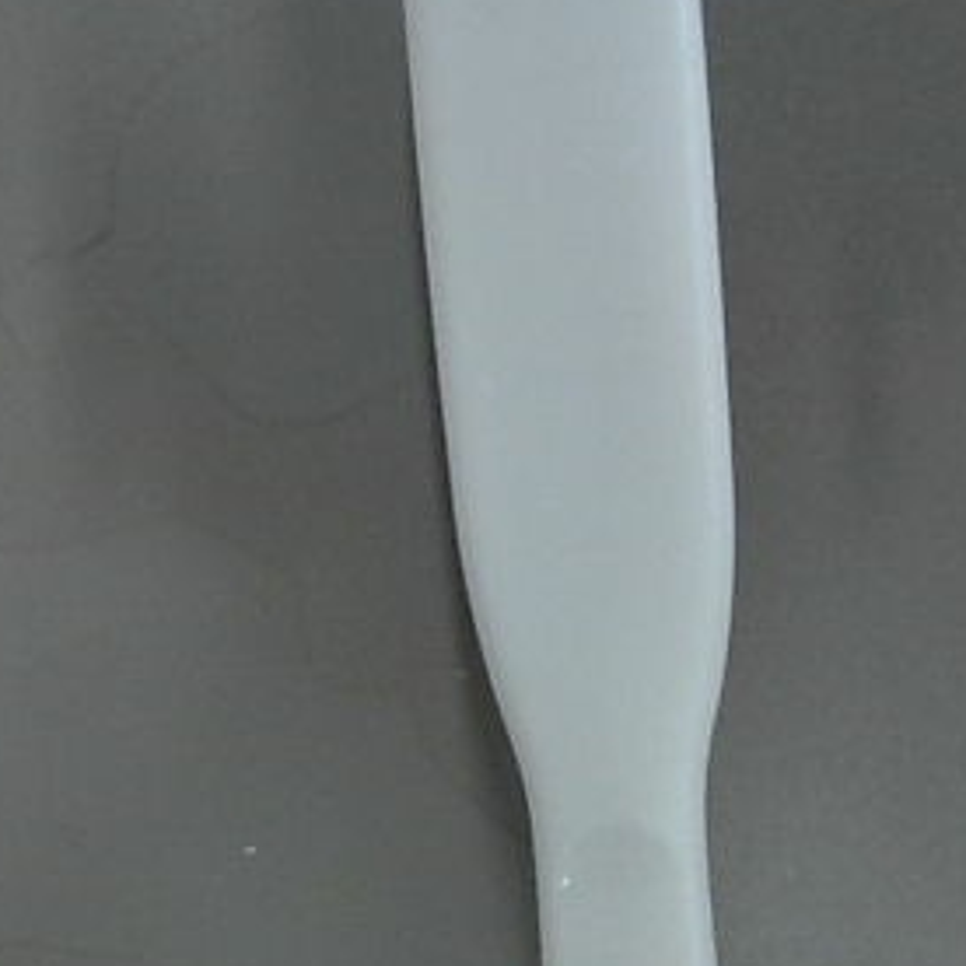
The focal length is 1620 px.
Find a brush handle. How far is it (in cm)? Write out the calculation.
Pixel: (579, 386)
Opposite edges: (451, 481), (730, 460)
Span in the image = sqrt((730 - 451)^2 + (481 - 460)^2) = 280 px
Actual span ≈ 4.0 cm
Depth = focal length * actual span / span in the image = 1620 * 4.0 / 280 = 23.1 cm
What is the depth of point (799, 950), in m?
0.277
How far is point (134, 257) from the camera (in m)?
0.273
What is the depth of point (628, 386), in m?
0.226
